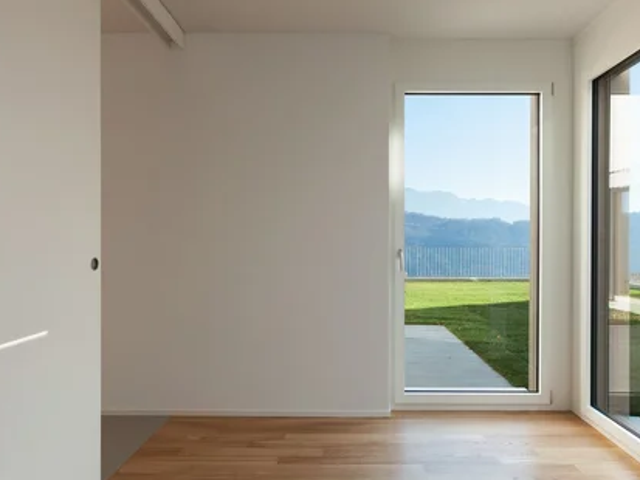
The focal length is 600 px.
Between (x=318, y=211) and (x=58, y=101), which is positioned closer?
(x=58, y=101)

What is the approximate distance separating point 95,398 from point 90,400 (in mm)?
49

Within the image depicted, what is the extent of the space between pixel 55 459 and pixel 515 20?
3.66 meters

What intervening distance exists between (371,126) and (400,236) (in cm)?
81

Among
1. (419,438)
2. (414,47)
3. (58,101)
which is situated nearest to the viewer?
(58,101)

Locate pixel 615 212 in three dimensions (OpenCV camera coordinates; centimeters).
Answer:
(187, -17, 378)

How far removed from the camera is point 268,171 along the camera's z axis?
13.9 ft

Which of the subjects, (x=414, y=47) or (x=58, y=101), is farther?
(x=414, y=47)

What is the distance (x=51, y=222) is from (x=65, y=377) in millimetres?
646

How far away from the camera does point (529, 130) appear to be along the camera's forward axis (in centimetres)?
442

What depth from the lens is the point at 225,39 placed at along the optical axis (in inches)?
168

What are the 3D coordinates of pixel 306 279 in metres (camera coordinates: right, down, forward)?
(-0.10, 0.28, 4.23)

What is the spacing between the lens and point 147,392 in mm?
4249

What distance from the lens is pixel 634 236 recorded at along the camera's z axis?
11.5ft

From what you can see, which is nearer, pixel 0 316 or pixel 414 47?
pixel 0 316

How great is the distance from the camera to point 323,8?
3783 mm

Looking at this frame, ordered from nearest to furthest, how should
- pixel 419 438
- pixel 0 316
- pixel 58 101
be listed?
pixel 0 316 < pixel 58 101 < pixel 419 438

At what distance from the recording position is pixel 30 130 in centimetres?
223

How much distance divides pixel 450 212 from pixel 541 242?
0.69m

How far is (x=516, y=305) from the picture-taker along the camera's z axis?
4406mm

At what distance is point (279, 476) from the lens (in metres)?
3.10

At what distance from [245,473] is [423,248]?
6.77 feet

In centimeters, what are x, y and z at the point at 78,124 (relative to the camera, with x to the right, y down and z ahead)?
(-103, -49, 260)
